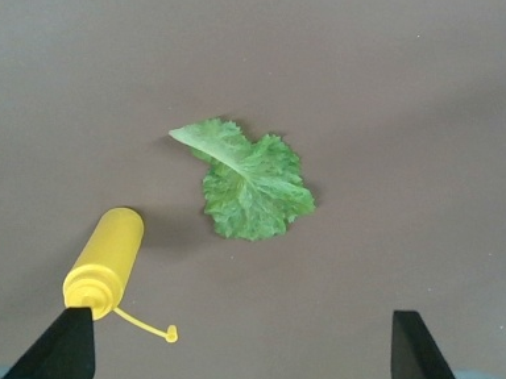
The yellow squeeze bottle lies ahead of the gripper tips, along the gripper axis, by 23 cm.
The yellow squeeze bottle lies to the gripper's left.
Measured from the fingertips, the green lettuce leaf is 38 cm away.
